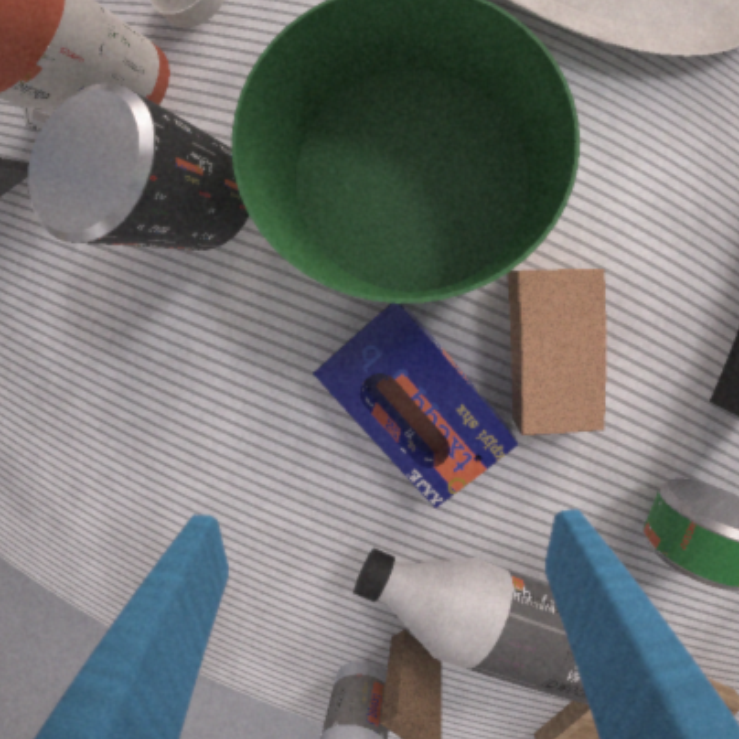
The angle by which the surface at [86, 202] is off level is 0 deg.
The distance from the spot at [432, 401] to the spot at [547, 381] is 6 centimetres.
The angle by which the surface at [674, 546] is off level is 64 deg.
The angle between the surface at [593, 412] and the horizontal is 1 deg.
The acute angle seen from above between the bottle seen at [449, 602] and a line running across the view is 24 deg.
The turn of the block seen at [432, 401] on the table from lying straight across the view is 48 deg.
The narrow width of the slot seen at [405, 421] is 2 centimetres.
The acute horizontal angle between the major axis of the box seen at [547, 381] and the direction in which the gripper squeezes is 86 deg.
